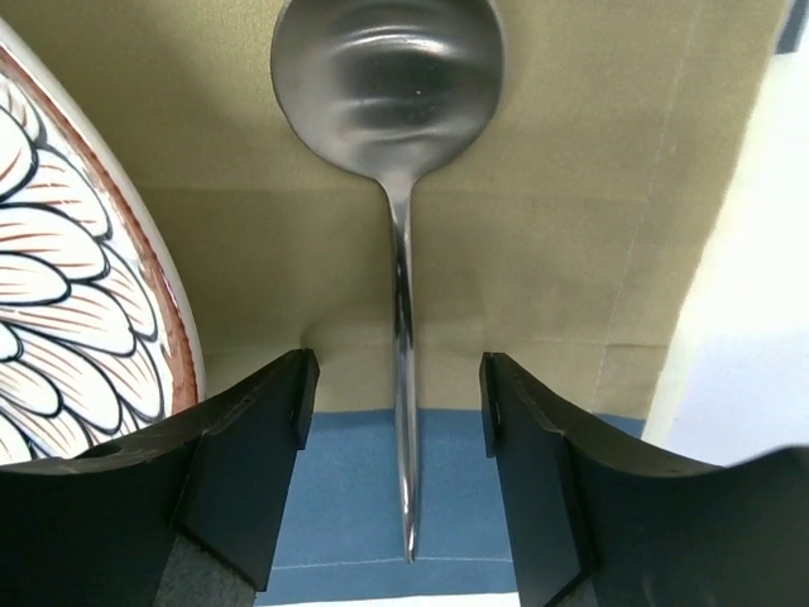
Going by the image alone, is the spoon @ column 388, row 85 on the right or the left of the flower-patterned plate @ column 99, row 347? Answer: right
To get the spoon @ column 388, row 85 onto the flower-patterned plate @ column 99, row 347, is the required image direction down or up? Answer: down
